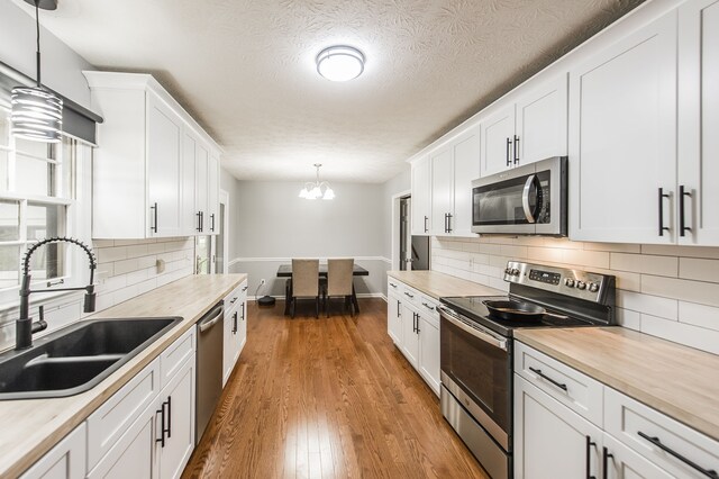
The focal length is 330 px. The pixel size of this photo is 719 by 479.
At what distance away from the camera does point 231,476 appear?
1.81 metres

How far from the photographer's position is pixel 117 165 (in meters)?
1.95

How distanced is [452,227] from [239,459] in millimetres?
2320

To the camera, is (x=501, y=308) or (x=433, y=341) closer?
(x=501, y=308)

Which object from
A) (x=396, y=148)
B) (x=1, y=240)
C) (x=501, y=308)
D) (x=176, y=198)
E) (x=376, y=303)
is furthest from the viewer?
(x=376, y=303)

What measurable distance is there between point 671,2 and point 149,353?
2412 millimetres

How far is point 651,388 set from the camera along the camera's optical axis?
1031 millimetres

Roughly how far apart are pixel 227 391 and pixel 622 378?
269 cm

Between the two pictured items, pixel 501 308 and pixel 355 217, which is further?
pixel 355 217

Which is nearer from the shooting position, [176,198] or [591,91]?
[591,91]

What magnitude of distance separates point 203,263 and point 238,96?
287 centimetres

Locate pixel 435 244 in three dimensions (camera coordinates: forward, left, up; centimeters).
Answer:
(397, -93, -6)

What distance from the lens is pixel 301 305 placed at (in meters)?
6.02

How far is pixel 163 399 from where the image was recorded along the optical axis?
1.46 meters

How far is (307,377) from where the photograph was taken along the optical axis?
3.06 m

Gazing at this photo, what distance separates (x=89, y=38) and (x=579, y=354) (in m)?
2.81

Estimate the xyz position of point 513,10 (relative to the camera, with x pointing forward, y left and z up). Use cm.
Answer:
(150, -71, 105)

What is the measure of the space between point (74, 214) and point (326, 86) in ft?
5.59

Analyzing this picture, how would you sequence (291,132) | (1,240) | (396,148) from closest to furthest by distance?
1. (1,240)
2. (291,132)
3. (396,148)

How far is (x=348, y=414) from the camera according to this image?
2434 millimetres

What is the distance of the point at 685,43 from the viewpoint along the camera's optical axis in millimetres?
1163

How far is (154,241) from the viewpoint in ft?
8.91

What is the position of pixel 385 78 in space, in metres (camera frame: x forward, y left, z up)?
(2.14, -0.17, 1.06)
